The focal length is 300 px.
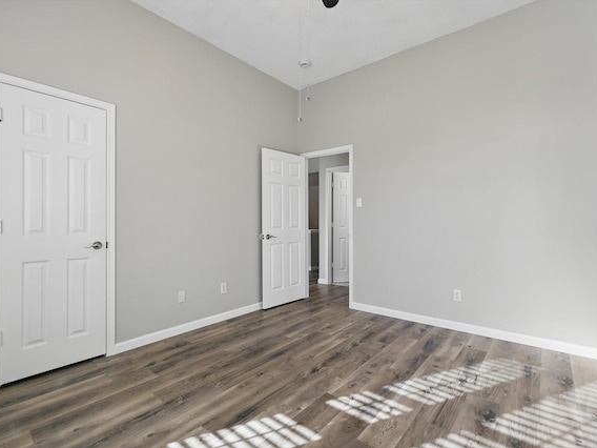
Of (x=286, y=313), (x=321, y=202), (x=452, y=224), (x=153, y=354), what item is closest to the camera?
(x=153, y=354)

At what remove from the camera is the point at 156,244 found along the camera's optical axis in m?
2.95

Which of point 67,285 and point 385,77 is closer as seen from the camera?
point 67,285

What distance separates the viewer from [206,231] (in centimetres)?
337

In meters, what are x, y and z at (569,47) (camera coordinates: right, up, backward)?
(2.29, 1.49, -2.49)

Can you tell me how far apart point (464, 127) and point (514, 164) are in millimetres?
614

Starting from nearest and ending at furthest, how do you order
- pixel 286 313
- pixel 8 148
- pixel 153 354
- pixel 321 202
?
pixel 8 148, pixel 153 354, pixel 286 313, pixel 321 202

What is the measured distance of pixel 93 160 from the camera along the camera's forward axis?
253cm

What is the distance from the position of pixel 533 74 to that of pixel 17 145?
419 cm

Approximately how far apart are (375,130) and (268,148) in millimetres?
1399

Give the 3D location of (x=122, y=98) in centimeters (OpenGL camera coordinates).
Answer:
(-156, 112, -271)

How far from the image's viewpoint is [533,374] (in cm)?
216

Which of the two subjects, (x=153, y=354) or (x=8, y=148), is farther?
(x=153, y=354)

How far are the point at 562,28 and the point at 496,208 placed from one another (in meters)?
1.59

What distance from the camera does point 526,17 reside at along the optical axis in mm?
2680

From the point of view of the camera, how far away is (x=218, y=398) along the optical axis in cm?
195

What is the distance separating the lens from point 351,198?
12.9 feet

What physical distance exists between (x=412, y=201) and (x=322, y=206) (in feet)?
7.89

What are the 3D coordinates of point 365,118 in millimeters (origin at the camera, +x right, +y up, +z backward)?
(850, 1339, -3792)

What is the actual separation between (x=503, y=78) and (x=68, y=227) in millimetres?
4030

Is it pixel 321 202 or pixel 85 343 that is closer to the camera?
pixel 85 343

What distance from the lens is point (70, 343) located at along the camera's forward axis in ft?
7.95

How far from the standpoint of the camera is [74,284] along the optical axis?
2444mm
